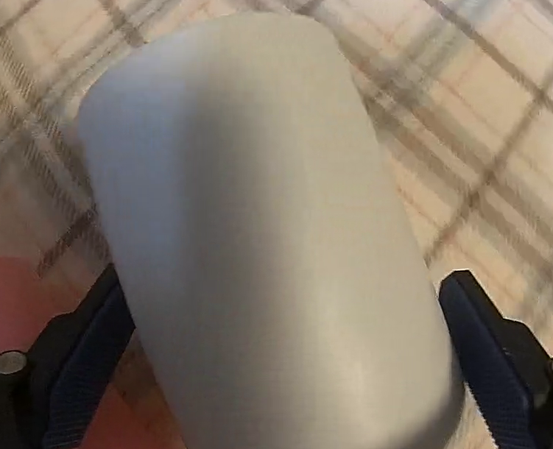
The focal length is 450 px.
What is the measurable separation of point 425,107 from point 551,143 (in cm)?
5.5

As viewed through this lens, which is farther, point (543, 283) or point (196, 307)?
point (543, 283)

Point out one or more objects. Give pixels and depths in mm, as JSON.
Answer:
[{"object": "cup", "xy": [269, 274], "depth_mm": 78}]

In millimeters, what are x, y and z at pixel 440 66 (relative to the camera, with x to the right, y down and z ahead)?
(62, -58, 156)

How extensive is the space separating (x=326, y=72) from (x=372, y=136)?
0.058 ft

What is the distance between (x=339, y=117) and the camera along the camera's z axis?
0.087 meters

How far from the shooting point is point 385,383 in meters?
0.079

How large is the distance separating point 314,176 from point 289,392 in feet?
0.129

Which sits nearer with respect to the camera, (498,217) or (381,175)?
(381,175)

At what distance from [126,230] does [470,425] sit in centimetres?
13.1

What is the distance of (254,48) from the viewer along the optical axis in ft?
0.264

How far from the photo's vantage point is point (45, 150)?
0.149m

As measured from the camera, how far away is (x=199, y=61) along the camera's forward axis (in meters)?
0.079

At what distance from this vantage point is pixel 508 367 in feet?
0.247

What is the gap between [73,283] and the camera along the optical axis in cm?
14.4

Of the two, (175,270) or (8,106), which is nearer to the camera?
(175,270)

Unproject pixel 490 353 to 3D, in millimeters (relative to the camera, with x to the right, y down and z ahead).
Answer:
(43, 28, 83)

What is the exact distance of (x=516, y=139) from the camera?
15.3 centimetres
